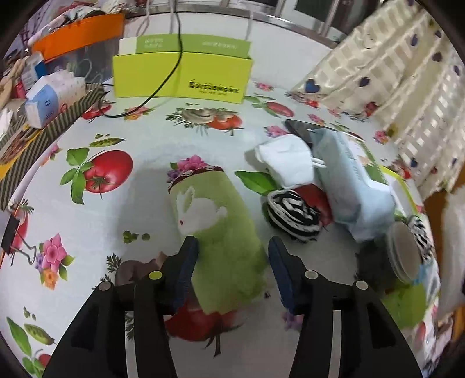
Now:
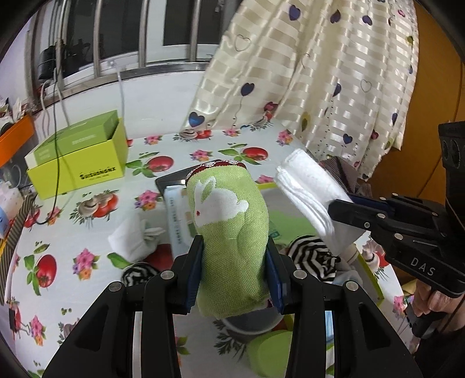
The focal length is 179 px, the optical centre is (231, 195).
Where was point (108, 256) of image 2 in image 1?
[236, 173]
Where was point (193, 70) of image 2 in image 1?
[322, 43]
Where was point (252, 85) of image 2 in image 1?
[368, 80]
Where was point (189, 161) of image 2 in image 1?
[309, 119]
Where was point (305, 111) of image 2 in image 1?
[393, 123]
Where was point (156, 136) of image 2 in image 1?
[267, 85]
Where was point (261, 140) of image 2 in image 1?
[360, 131]
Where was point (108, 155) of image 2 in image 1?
[239, 75]
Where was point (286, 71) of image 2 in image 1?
[394, 83]
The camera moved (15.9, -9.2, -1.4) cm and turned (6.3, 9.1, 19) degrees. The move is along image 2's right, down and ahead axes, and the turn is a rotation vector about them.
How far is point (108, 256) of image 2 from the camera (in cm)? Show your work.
Match in image 1: (236, 173)
Lens distortion: too large to triangulate
Depth by eye ≈ 21.6 cm
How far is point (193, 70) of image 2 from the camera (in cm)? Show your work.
Match in image 1: (322, 43)
Lens distortion: too large to triangulate
Depth by eye ≈ 39.7 cm
